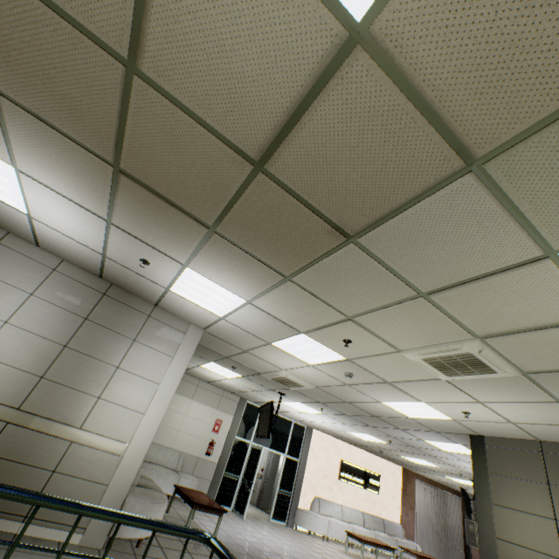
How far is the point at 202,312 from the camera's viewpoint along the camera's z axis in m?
4.81

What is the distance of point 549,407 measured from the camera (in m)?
4.02

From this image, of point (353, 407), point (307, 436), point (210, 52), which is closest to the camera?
point (210, 52)

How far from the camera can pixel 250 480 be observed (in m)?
8.98

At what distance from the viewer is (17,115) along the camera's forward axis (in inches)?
94.3

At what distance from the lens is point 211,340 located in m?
5.92

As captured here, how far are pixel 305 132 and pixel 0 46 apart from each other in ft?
7.21

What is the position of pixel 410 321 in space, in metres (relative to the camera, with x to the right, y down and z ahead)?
(1.53, 0.49, 3.25)

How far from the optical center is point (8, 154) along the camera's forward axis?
284 centimetres

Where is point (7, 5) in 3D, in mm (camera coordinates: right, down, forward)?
(-1660, -1670, 1705)

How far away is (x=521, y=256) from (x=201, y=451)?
1027 cm

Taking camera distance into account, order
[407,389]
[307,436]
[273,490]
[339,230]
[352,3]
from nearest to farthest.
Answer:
1. [352,3]
2. [339,230]
3. [407,389]
4. [307,436]
5. [273,490]

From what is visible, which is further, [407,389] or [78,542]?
[407,389]

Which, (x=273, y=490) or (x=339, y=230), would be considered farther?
(x=273, y=490)

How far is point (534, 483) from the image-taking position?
16.5ft

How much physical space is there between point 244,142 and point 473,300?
97.8 inches

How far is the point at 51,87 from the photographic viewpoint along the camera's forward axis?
81.8 inches

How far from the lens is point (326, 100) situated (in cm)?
164

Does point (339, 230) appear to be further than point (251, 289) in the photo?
No

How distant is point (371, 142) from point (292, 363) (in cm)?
471

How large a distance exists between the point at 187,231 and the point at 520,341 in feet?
12.3

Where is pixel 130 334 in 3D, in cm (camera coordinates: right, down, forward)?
(-258, 96, 484)

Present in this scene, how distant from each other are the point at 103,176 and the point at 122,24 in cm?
144
